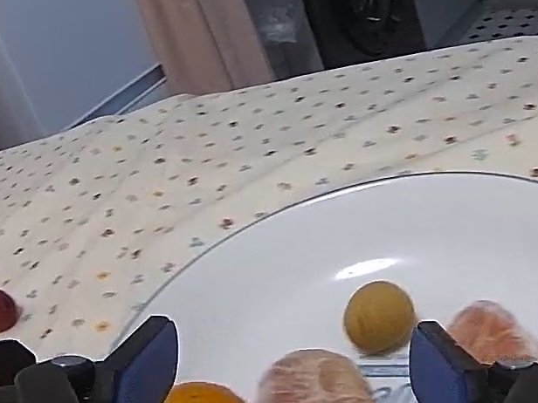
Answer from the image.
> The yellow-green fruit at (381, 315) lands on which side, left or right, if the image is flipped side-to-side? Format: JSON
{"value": "left"}
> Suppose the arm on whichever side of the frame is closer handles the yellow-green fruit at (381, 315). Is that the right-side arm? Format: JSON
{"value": "yes"}
